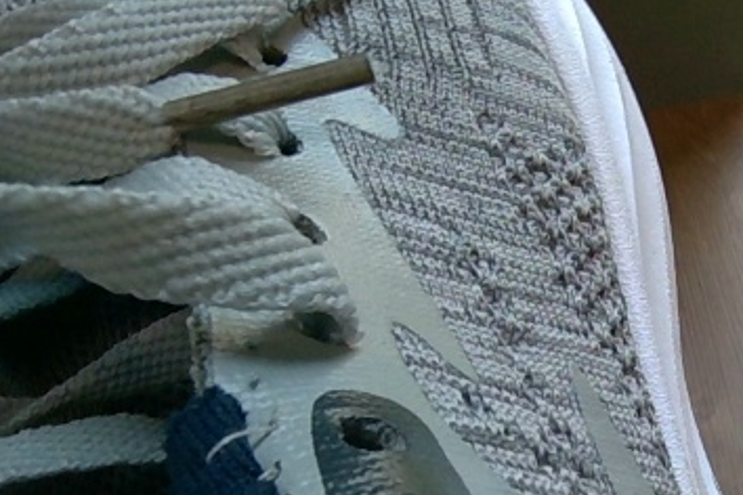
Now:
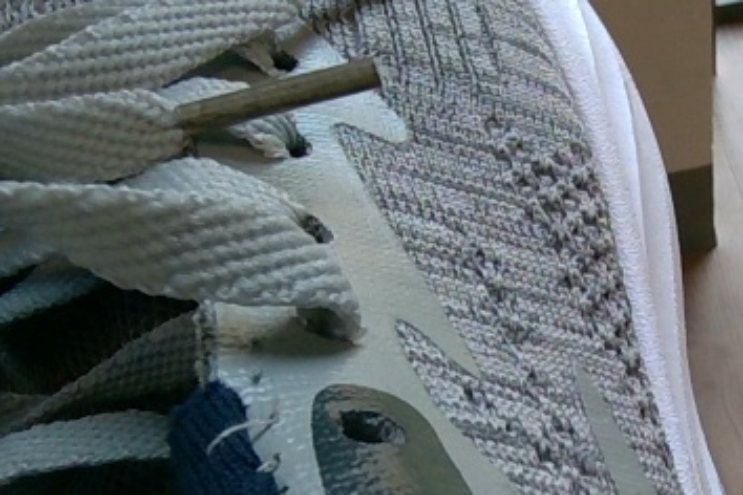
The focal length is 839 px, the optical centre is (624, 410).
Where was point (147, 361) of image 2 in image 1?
on the gripper
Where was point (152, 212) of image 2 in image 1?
moved
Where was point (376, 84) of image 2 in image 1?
moved
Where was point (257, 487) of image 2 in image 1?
on the gripper
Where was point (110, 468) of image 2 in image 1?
on the gripper
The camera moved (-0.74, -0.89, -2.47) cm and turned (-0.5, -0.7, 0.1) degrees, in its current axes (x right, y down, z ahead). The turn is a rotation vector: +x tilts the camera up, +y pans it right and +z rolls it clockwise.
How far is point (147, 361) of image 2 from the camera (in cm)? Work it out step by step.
Match in image 1: it moves with the camera, so can't triangulate
Estimated depth: about 6.9 cm
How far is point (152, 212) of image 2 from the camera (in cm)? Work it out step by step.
Match in image 1: it moved, so can't triangulate
Estimated depth: about 6.9 cm
